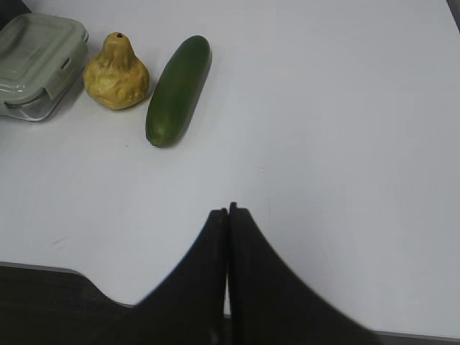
From the tips of the fingers, how far forward along the approach axis is the pear at (116, 72)?
306 mm
Operator question: is the lunch box at (37, 60) to the gripper's left in this view? Write 1 for yes and 0 for no.
1
Should the end effector go left or right so it's aligned with the cucumber at (179, 89)?
left
What's the forward offset of the cucumber at (179, 89) from the fingertips along the tool axis?
310 mm
sideways move needed to align with the pear at (116, 72)?
left 119 mm
